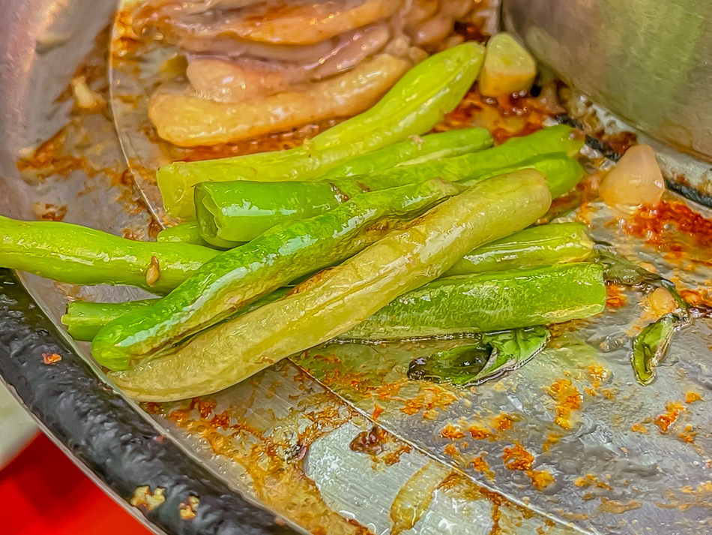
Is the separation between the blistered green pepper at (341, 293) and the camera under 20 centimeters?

yes

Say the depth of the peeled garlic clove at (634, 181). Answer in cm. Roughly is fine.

18 centimeters

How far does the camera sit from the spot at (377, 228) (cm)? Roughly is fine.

15 centimeters

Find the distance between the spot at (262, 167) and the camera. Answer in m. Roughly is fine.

0.17 meters

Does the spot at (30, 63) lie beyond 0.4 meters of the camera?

no

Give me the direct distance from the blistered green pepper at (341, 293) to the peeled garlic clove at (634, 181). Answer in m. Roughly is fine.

0.07 meters

